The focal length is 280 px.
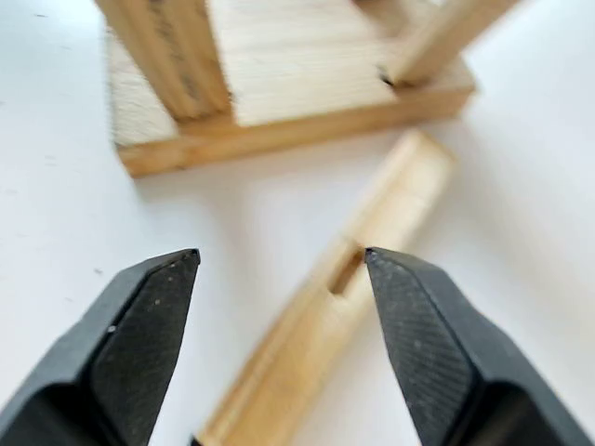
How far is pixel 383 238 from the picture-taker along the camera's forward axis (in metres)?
0.139

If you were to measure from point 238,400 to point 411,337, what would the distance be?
75 mm

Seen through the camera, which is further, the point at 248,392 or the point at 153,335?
the point at 248,392

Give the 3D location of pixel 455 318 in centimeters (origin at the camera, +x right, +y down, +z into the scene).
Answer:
(3.3, 1.6, 5.8)

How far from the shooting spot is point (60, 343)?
0.056 metres

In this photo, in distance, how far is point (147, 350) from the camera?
67 mm

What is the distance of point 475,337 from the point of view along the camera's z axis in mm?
55

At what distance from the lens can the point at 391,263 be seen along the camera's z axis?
0.267ft

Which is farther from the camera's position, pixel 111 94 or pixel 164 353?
pixel 111 94

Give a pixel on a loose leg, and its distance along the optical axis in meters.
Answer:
(316, 324), 0.123 meters

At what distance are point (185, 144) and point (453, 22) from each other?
147 millimetres

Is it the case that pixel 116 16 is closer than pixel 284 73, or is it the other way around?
pixel 116 16

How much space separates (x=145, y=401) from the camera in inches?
2.60

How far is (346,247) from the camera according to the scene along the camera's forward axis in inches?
5.31

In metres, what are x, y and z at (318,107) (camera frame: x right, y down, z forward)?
(0.015, -0.075, 0.161)

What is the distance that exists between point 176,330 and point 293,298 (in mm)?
66

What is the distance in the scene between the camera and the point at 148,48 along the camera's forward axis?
0.359 feet

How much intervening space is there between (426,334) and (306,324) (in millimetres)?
66
